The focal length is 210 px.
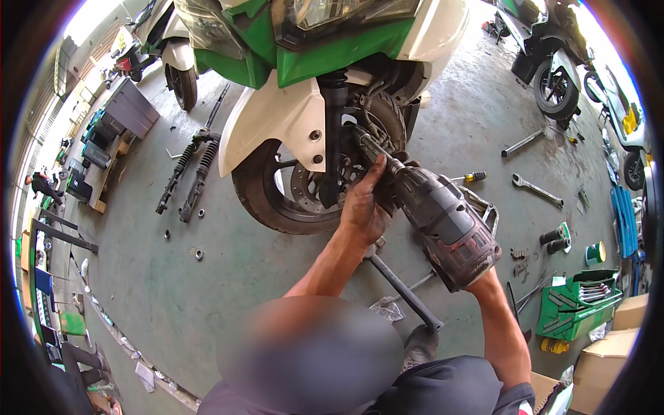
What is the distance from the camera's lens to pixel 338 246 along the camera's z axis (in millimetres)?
302

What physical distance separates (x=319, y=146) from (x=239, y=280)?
56.7cm

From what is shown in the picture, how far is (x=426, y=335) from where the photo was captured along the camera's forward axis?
509 millimetres

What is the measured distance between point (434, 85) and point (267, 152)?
37.79 inches

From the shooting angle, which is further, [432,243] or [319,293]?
[319,293]

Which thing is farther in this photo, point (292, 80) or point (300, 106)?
point (300, 106)

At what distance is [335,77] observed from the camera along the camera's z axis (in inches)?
10.84

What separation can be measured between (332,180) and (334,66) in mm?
266

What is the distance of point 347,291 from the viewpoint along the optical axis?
0.622 m

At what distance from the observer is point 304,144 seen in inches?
12.88

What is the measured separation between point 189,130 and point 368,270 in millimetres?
1210

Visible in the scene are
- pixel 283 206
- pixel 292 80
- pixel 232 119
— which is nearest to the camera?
pixel 292 80

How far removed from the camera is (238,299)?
0.646 m

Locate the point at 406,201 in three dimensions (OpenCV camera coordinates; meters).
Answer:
(0.082, -0.017, 0.233)

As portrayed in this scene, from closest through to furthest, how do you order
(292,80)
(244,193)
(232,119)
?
(292,80) < (232,119) < (244,193)

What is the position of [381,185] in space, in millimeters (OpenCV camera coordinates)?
(75, -49, 332)

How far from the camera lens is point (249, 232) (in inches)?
28.19

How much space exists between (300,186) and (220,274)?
503 mm

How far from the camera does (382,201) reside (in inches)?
12.77

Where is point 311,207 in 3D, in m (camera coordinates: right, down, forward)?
(-0.055, -0.020, 0.515)

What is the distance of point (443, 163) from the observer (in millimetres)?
716

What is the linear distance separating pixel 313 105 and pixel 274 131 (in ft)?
0.236

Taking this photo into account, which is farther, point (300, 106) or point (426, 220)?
point (300, 106)
